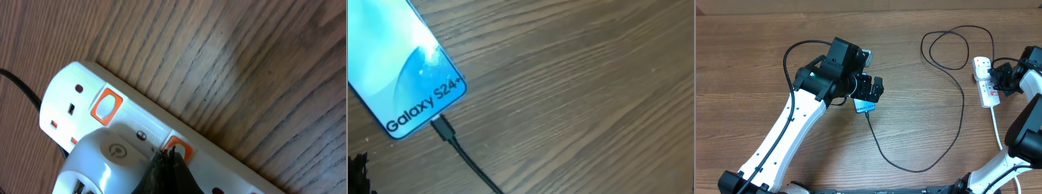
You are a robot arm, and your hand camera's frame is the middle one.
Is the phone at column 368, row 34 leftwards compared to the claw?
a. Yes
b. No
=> a
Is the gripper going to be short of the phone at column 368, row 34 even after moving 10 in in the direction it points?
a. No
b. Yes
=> a
